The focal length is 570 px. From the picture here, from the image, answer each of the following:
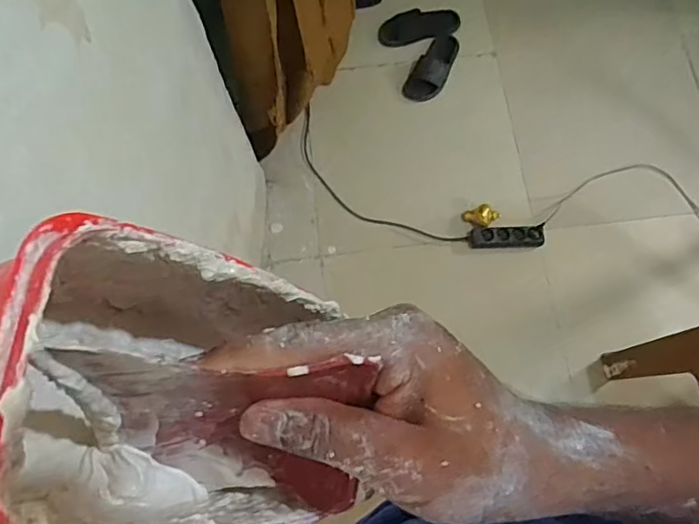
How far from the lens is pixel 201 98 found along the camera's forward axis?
1.048 metres

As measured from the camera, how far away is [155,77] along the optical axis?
34.06 inches

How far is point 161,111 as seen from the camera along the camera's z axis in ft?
2.903

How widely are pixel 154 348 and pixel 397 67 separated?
1603mm

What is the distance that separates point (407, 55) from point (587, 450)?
5.438 feet

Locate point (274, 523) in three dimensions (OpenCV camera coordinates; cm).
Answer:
(-2.8, 10.1, 22.2)

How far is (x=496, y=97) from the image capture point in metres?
1.663

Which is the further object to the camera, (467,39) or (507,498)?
(467,39)

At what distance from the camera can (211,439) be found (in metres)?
0.238

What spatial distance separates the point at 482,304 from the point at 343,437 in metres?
1.384

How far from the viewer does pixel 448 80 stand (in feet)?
5.629

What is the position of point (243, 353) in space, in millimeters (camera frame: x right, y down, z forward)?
(-36, 31, 198)

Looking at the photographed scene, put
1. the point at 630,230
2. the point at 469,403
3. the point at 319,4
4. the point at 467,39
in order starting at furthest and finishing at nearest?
the point at 467,39 > the point at 630,230 > the point at 319,4 > the point at 469,403

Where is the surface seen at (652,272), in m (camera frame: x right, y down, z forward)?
(0.863, 0.031, 1.569)

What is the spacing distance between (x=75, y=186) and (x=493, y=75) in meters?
1.346

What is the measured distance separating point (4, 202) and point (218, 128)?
0.639 metres

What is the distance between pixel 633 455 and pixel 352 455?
0.115m

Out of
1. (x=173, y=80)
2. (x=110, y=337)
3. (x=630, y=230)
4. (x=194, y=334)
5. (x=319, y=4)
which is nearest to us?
(x=110, y=337)

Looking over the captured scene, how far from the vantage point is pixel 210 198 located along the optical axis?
3.640 ft

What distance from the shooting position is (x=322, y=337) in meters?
0.197

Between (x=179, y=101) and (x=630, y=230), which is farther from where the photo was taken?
(x=630, y=230)

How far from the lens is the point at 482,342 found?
155.4cm

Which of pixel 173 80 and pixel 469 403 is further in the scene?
pixel 173 80
